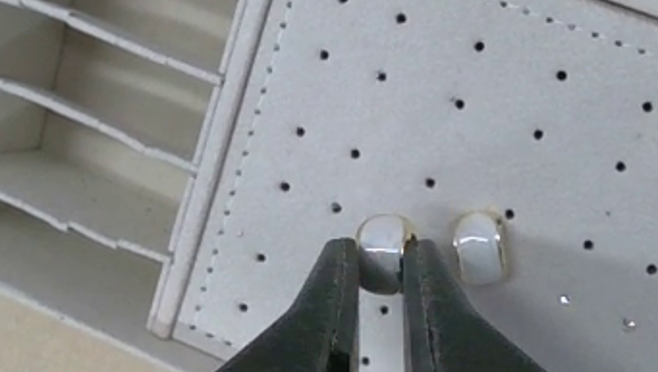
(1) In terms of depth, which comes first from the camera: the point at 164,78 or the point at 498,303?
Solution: The point at 498,303.
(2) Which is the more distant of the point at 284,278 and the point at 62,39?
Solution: The point at 62,39.
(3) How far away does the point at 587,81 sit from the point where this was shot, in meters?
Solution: 0.151 metres.
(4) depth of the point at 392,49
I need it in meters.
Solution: 0.162 metres.
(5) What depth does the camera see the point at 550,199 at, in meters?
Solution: 0.157 metres.
